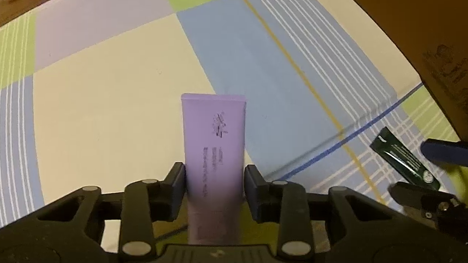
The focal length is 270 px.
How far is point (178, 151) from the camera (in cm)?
17.7
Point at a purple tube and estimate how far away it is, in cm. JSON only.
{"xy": [214, 150], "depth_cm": 13.2}
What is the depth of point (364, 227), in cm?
6.4
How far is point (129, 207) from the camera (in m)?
0.081
